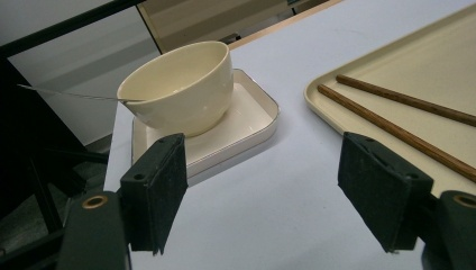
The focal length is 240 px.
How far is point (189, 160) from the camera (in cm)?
23.7
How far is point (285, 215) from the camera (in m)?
0.17
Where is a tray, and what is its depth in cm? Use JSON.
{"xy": [423, 66], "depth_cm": 23.5}
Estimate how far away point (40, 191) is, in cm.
105.5
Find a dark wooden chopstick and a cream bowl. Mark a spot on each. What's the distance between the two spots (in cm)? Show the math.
Dark wooden chopstick: pixel (385, 92), depth ≈ 21.7 cm
Cream bowl: pixel (200, 63), depth ≈ 29.3 cm
Offset in the image plane ≈ 18.4 cm
Depth offset = 29.3 − 21.7 = 7.6 cm
Total distance = √(offset in the image plane² + depth offset²) = √(18.4² + 7.6²) = 19.9 cm
